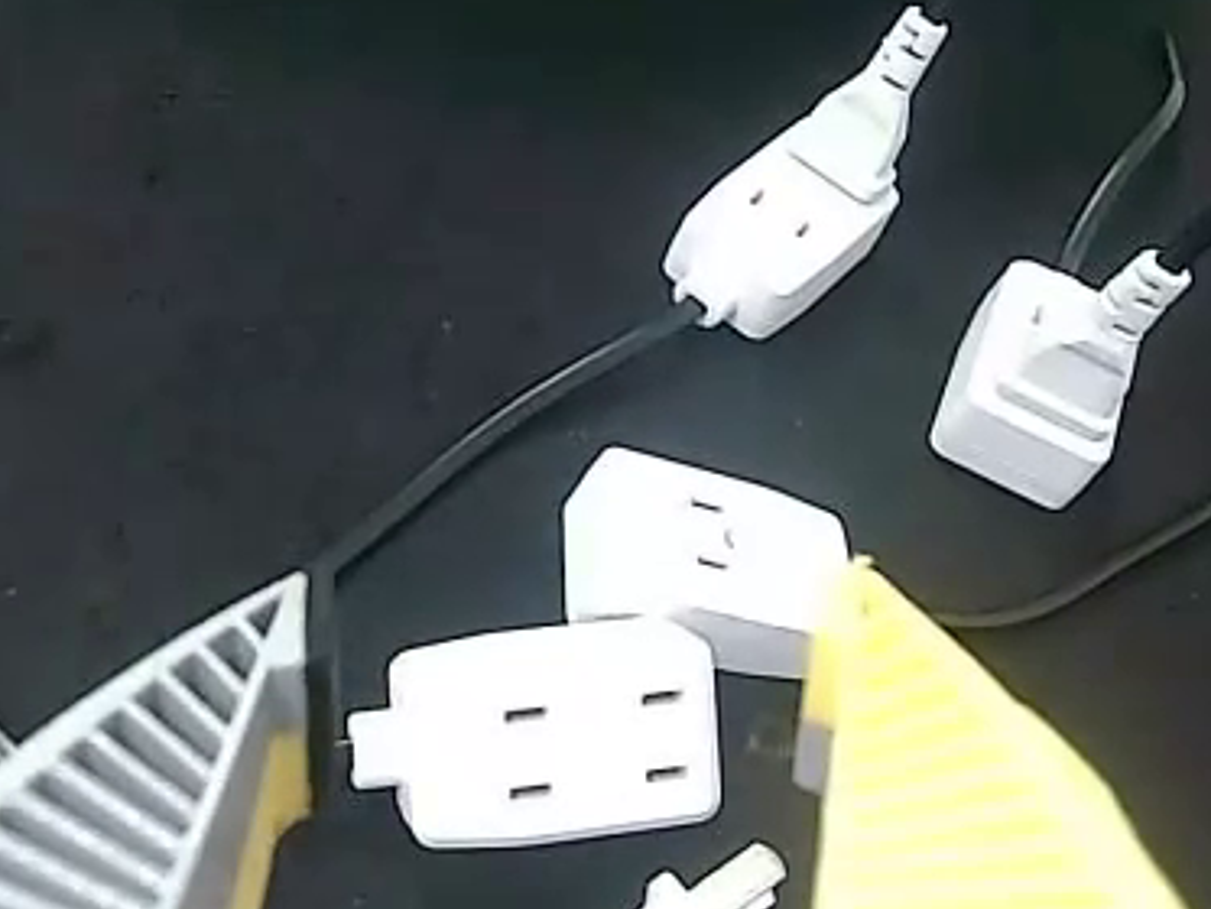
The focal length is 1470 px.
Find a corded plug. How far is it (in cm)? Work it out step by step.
Location: (797, 219)
Edges: (783, 131), (879, 237)
Apparent size = sqrt((879 - 783)**2 + (237 - 131)**2) = 143 px
Physical size ~ 3.1 cm
Depth = focal length * physical size / apparent size = 1470 * 3.1 / 143 = 31.9 cm
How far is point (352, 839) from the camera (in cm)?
23.3
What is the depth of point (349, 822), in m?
0.234
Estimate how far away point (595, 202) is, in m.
0.324
